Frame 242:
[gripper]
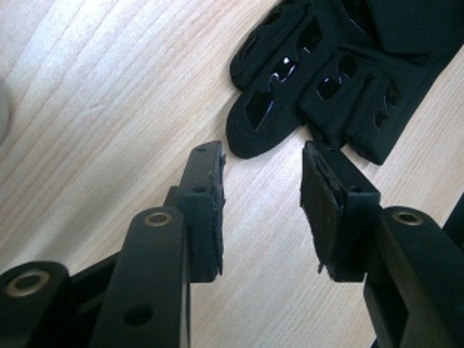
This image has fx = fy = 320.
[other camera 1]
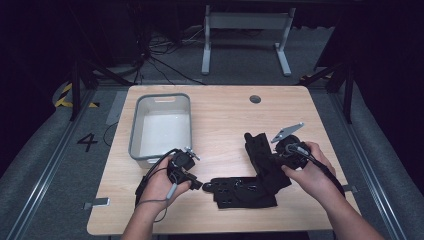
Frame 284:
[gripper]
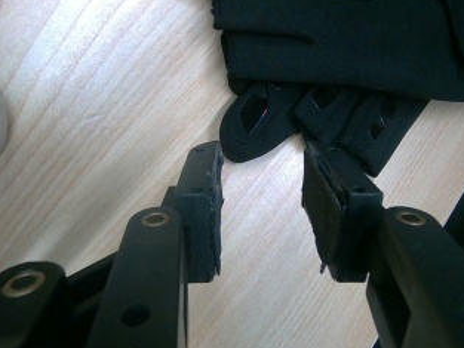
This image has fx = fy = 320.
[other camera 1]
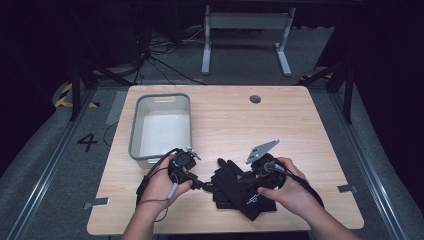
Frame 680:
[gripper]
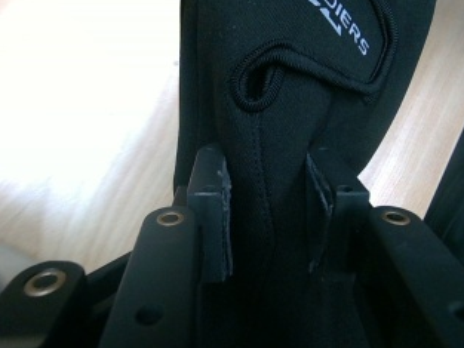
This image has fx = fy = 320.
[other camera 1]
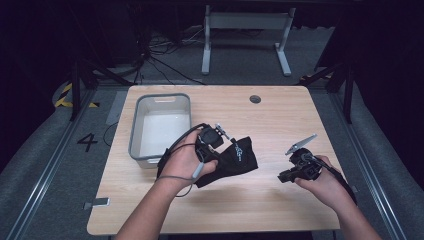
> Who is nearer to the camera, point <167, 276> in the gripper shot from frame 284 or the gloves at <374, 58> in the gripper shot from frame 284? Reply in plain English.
Weighing point <167, 276> in the gripper shot from frame 284 against the gloves at <374, 58> in the gripper shot from frame 284 for camera distance, the nearer is point <167, 276> in the gripper shot from frame 284.
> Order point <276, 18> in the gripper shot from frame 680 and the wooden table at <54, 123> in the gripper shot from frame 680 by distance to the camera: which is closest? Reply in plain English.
In the comparison between point <276, 18> in the gripper shot from frame 680 and the wooden table at <54, 123> in the gripper shot from frame 680, the closer to the camera is point <276, 18> in the gripper shot from frame 680.
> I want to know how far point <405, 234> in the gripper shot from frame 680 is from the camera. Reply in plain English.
The camera is separated from point <405, 234> in the gripper shot from frame 680 by 6.8 cm.
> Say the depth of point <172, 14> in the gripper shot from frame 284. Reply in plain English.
The z-distance from the camera to point <172, 14> in the gripper shot from frame 284 is 16.0 cm.
